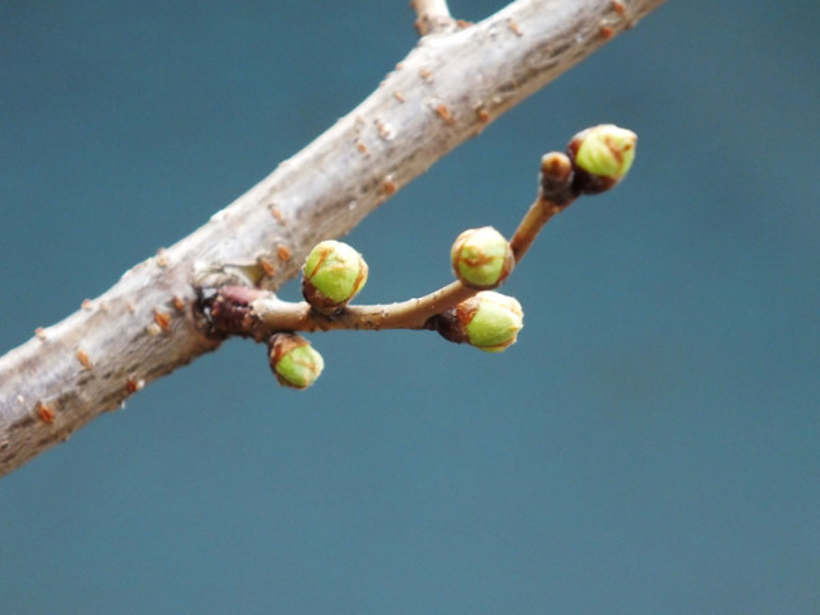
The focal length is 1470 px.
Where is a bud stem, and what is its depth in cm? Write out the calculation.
Position in the image: (379, 317)
Edge pixels: (212, 334), (578, 194)
Span in the image = √((578 - 212)² + (334 - 194)²) = 392 px
Physical span ≈ 2.0 cm
Distance from the camera = focal length × physical span / span in the image = 1470 × 2.0 / 392 = 7.5 cm
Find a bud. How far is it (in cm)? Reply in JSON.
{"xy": [483, 321], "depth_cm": 7.7}
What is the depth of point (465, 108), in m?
0.100
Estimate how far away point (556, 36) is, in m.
0.100
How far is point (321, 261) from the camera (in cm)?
7.5
